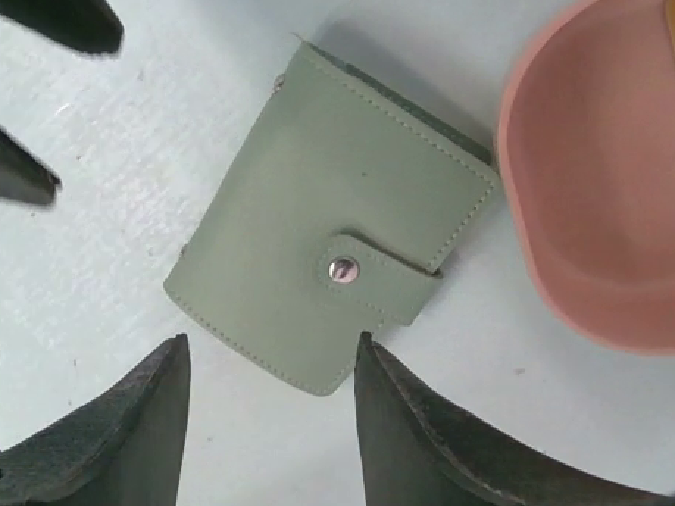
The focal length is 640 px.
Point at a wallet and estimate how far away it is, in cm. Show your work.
Location: (356, 187)
Opposite edges: (250, 358), (409, 102)
Size in the image = √((409 − 250)² + (358 − 102)²) = 301 px
True size ≈ 10.6 cm
Depth = focal length × true size ÷ size in the image = 640 × 10.6 ÷ 301 = 22.5 cm
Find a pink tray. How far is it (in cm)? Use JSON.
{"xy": [594, 139], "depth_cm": 19.9}
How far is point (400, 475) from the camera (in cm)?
9.5
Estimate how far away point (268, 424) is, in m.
0.26
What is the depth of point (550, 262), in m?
0.21
